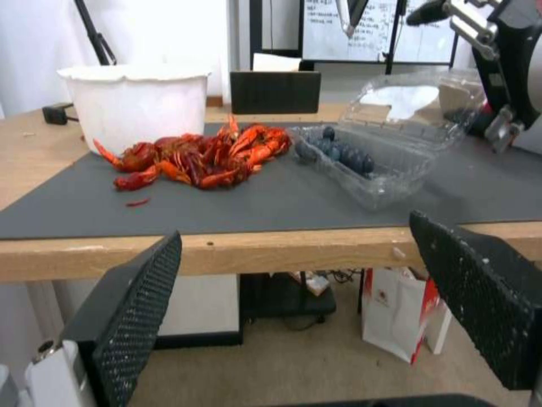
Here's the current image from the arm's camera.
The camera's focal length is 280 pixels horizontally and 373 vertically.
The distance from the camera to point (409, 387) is 40.1 in.
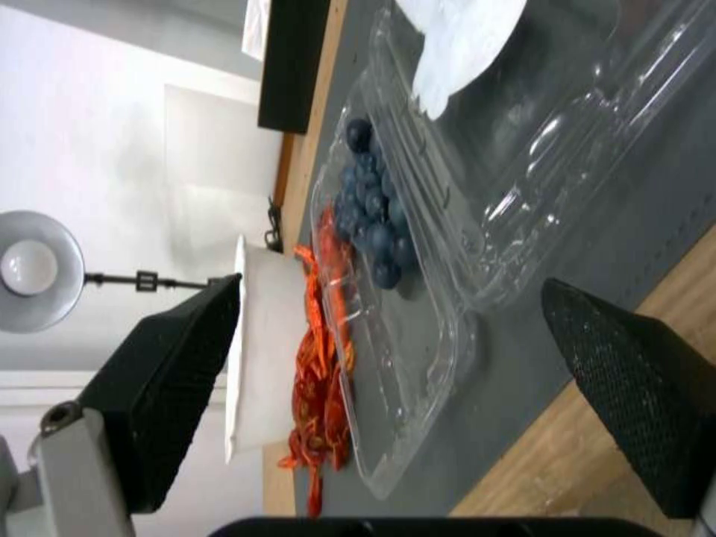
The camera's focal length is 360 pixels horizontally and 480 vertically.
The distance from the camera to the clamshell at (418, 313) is 8.6 in.
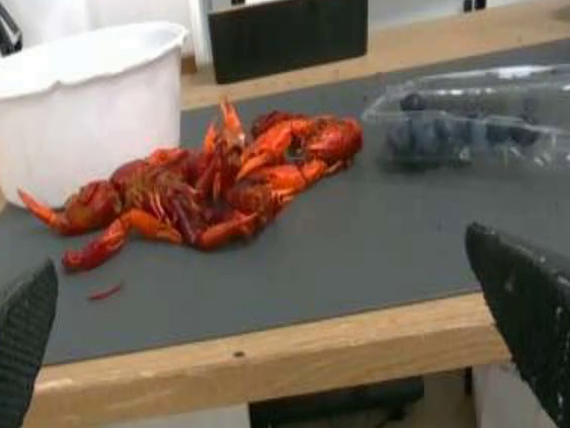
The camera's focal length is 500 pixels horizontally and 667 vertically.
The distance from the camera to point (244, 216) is 14.1 in.
